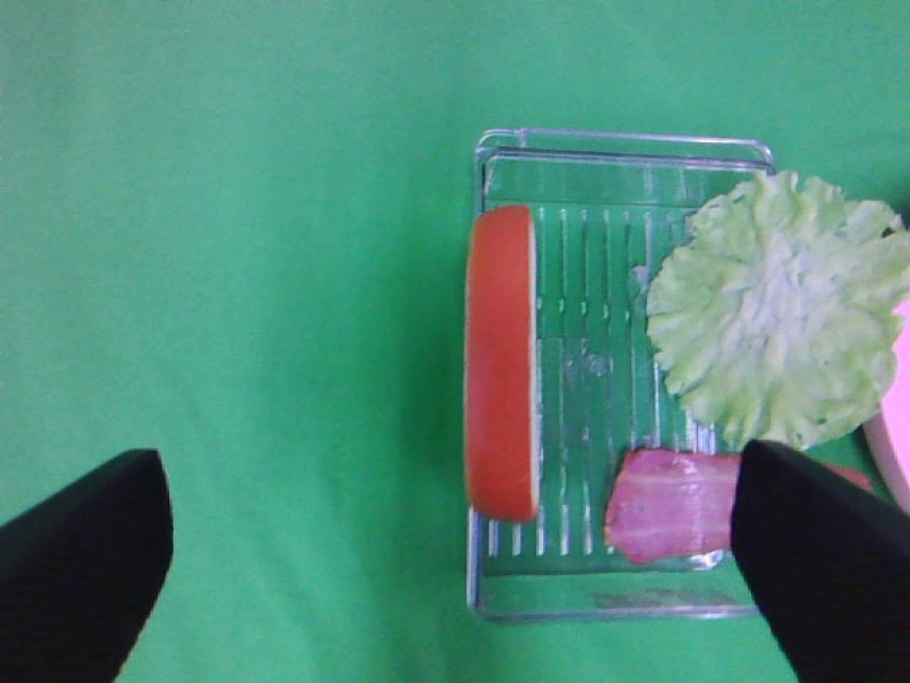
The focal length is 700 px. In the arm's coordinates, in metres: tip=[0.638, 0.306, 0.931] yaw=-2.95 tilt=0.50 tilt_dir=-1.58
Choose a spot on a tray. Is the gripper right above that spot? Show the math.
Tray: at (612, 198)
Going straight down, the gripper lands at: (395, 433)
Gap right in the image: about 0.105 m
Gap up in the image: about 0.114 m
Image right, in the arm's axes = (cos(yaw), sin(yaw)) = (cos(-2.95), sin(-2.95)) = (-0.982, -0.190)
Image up, in the arm's axes = (-sin(yaw), cos(yaw)) = (0.190, -0.982)
Move = gap right * image right + gap up * image up = 0.105 * (-0.982, -0.190) + 0.114 * (0.190, -0.982) = (-0.081, -0.132) m
Goal = tip + move = (0.638, 0.306) + (-0.081, -0.132) = (0.557, 0.174) m
Length of the move = sqrt((-0.081)^2 + (-0.132)^2) = 0.155 m
Lined up (within 0.02 m)? 0.155 >= 0.02, so no
